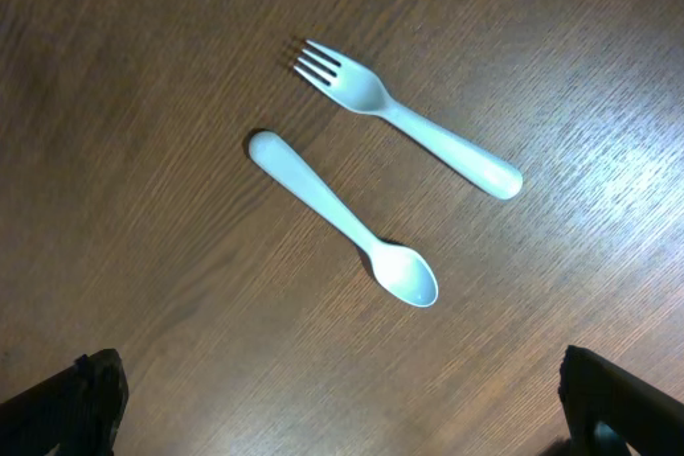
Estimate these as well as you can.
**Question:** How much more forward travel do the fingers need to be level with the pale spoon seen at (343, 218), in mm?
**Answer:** 182 millimetres

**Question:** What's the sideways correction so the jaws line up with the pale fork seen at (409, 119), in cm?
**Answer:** right by 4.5 centimetres

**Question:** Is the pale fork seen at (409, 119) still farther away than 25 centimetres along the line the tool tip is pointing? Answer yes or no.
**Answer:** no

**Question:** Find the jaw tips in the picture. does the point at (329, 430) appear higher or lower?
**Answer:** lower

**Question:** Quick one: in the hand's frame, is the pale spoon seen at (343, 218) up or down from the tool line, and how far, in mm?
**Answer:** down by 46 millimetres

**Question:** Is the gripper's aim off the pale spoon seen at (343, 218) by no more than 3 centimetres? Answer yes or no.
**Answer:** no

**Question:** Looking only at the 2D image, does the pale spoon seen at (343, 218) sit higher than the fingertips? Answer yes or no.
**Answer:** yes

